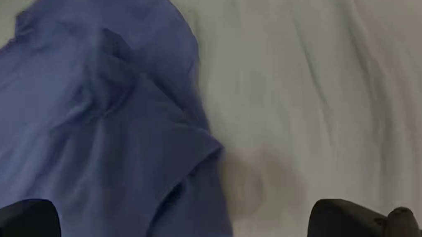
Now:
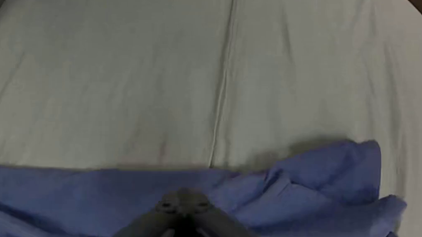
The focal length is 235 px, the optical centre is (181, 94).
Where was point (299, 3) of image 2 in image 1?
out of view
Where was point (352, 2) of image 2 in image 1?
out of view
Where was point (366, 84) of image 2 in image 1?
[296, 68]
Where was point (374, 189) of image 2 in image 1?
moved
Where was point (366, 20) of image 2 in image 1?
out of view
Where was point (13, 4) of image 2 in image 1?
out of view
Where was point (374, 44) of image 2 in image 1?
out of view
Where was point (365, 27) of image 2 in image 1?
out of view
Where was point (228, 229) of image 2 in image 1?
on the gripper
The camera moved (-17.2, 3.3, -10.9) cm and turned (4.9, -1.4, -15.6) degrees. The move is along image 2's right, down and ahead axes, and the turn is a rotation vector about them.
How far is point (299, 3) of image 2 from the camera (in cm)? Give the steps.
Match in image 1: out of view, so can't triangulate
Depth by eye: about 38.5 cm
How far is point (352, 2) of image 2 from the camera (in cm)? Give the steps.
Match in image 1: out of view, so can't triangulate
Depth by eye: about 36.5 cm
